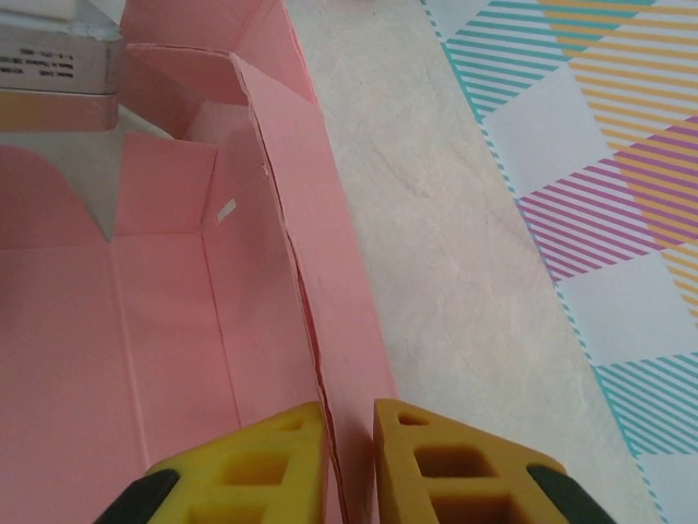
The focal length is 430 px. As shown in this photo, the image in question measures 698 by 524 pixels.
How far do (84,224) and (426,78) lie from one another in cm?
30.0

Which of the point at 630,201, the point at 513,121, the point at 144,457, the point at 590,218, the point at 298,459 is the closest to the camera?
the point at 298,459

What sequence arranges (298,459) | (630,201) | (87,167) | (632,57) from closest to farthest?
1. (298,459)
2. (87,167)
3. (632,57)
4. (630,201)

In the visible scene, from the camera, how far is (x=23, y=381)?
5.78 inches

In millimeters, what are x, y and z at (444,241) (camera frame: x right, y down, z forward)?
(73, -16, 311)

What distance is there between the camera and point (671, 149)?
0.318 metres

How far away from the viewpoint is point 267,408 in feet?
0.549

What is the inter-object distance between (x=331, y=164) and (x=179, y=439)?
0.409 feet

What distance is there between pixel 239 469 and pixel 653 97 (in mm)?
386

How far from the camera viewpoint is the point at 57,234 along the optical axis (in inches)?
6.68

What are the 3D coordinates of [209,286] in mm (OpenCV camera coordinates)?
(-62, 11, 198)

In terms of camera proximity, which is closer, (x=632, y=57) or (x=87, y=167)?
(x=87, y=167)

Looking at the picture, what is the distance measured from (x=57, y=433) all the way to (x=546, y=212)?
39.6 cm

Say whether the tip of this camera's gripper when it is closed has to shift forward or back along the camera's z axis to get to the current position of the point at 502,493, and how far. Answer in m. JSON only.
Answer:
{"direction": "back", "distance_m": 0.035}

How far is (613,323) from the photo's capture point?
378 mm

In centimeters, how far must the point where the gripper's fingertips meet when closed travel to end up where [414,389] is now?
16.7

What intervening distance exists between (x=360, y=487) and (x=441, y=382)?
0.196m

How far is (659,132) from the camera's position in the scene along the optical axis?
0.321 meters

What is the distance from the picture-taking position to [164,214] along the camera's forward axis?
0.187 m

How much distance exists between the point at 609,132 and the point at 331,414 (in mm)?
369

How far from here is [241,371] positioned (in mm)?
182

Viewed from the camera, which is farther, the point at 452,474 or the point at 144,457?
the point at 144,457

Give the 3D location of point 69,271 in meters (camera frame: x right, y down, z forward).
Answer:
(-0.108, 0.003, 0.168)

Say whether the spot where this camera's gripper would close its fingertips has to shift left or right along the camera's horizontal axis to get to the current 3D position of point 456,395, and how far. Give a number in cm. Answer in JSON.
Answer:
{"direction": "right", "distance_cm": 6.9}

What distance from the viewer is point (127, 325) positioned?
17.2cm

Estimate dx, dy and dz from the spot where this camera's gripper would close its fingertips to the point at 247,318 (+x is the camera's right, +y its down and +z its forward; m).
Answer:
(-0.041, -0.013, 0.084)

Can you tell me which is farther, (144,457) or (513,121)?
(513,121)
